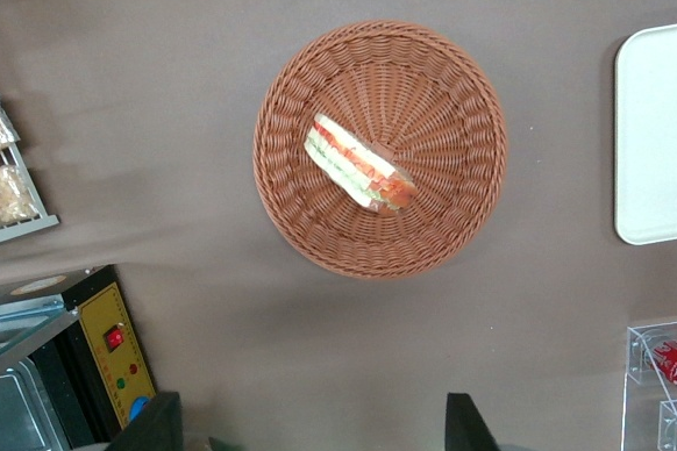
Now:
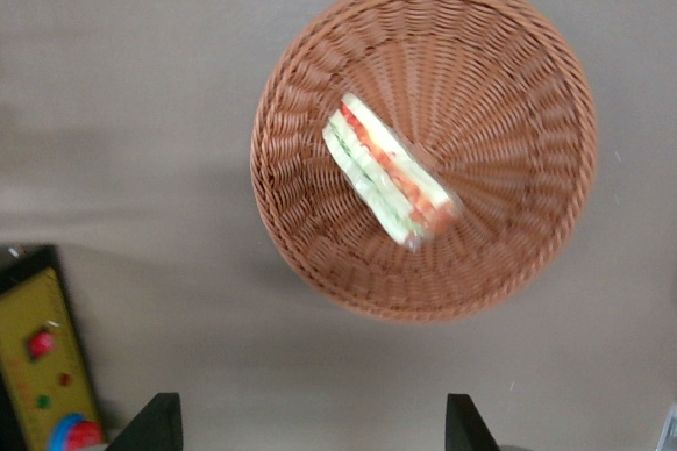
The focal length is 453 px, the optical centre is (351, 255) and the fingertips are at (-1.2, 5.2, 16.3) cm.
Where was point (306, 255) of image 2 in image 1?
[305, 238]
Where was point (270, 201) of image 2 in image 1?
[272, 200]
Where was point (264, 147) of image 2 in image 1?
[262, 161]
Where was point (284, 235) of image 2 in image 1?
[286, 224]
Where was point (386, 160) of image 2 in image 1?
[350, 153]
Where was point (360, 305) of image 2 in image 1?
[352, 270]
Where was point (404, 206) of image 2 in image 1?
[365, 181]
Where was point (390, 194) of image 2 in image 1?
[354, 175]
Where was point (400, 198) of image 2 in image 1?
[362, 176]
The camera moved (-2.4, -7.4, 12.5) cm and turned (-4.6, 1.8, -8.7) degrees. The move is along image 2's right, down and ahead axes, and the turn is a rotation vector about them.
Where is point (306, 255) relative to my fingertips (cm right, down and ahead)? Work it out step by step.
In image 1: (305, 238)
Lens distortion: small
Without the rotation = (305, 238) rotated by (4.6, -1.8, 8.7) degrees = (296, 193)
Parallax in y = 193 − 255 = -62 px
Pixels from centre = 193 − 255 = -62 px
Depth = (focal length × move down − pixels from centre × move ahead) ÷ parallax = (453 × (-7.4) − (-62) × 12.5) ÷ (-62) = (-3352.2 − (-775)) ÷ (-62) = -2577.2 ÷ (-62) = 41.6 cm
Right of the camera = (x − centre x) × depth ÷ focal length = (306 − 351) × 41.6 ÷ 453 = -4.1 cm
Down from the camera = (y − centre y) × depth ÷ focal length = (255 − 255) × 41.6 ÷ 453 = 0.0 cm
From the fingertips = (right, down, depth) − fingertips = (-4.1, 0.0, 41.6) − (-1.2, 5.2, 16.3) = (-2.9, -5.2, 25.3) cm
Between the fingers? no
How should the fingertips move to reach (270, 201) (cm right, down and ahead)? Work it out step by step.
In image 1: (272, 200)
Lens distortion: small
Without the rotation = (272, 200) rotated by (4.6, -1.8, 8.7) degrees = (268, 150)
Parallax in y = 150 − 201 = -51 px
Pixels from centre = 150 − 255 = -105 px
Depth = (focal length × move down − pixels from centre × move ahead) ÷ parallax = (453 × (-7.4) − (-105) × 12.5) ÷ (-51) = (-3352.2 − (-1312.5)) ÷ (-51) = -2039.7 ÷ (-51) = 40.0 cm
Right of the camera = (x − centre x) × depth ÷ focal length = (270 − 351) × 40.0 ÷ 453 = -7.2 cm
Down from the camera = (y − centre y) × depth ÷ focal length = (201 − 255) × 40.0 ÷ 453 = -4.8 cm
From the fingertips = (right, down, depth) − fingertips = (-7.2, -4.8, 40.0) − (-1.2, 5.2, 16.3) = (-6.0, -10.0, 23.7) cm
Between the fingers? no
